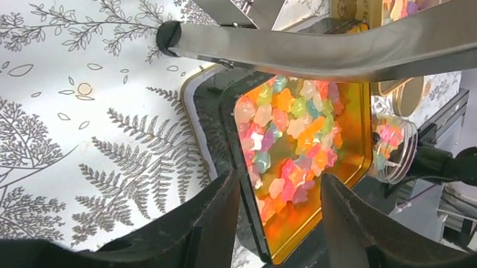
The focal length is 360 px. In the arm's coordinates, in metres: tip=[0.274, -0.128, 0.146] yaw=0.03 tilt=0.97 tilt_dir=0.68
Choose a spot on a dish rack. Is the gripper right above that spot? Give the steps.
Dish rack: at (361, 50)
Going straight down, the gripper lands at: (127, 118)
Offset right in the image ~ 0.023 m
Offset up in the image ~ 0.052 m
Image right, in the arm's axes = (cos(yaw), sin(yaw)) = (cos(0.03), sin(0.03)) = (1.000, 0.030)
Image up, in the arm's axes = (-sin(yaw), cos(yaw)) = (-0.030, 1.000)
Move = offset right * image right + offset up * image up = 0.023 * (1.000, 0.030) + 0.052 * (-0.030, 1.000) = (0.021, 0.053) m
New position = tip + move = (0.274, -0.128) + (0.021, 0.053) = (0.295, -0.075) m
Distance to move = sqrt(0.021**2 + 0.053**2) = 0.057 m
Lined up (within 0.02 m)? 0.057 >= 0.02, so no
